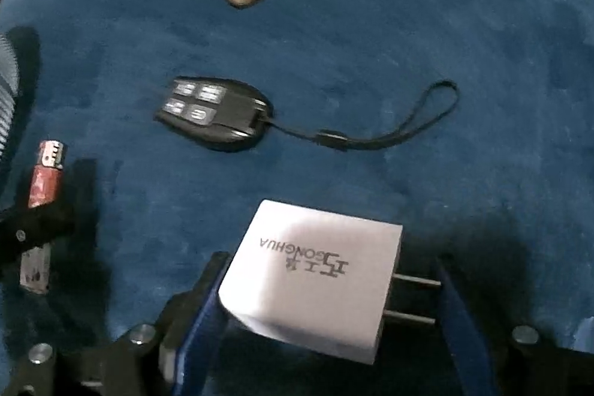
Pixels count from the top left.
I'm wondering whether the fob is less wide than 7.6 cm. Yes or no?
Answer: Yes
